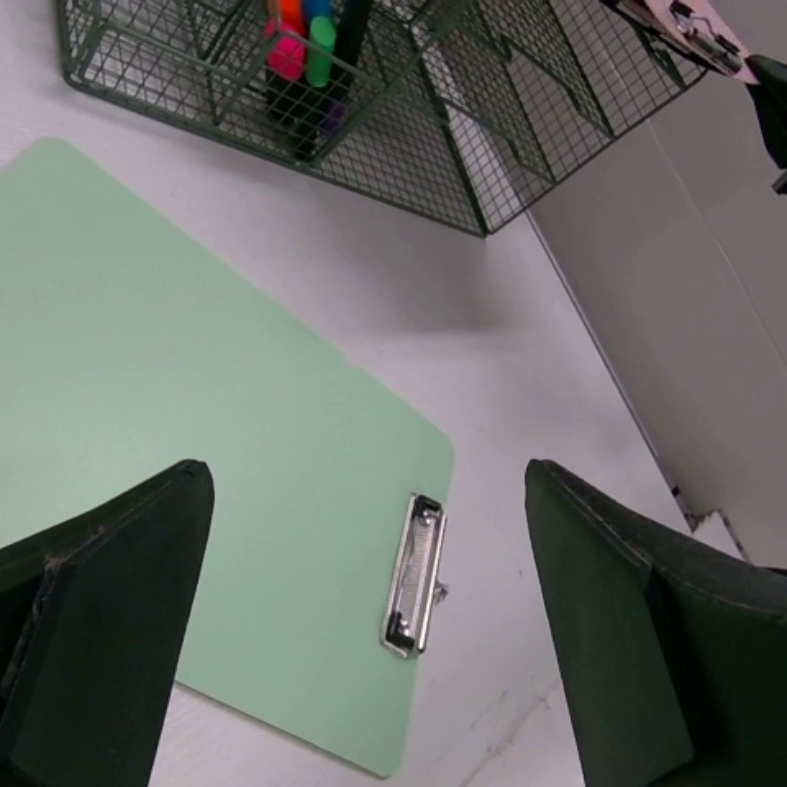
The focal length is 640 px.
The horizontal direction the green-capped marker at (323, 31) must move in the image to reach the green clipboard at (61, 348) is left.
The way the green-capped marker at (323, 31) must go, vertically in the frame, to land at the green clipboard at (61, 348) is down.
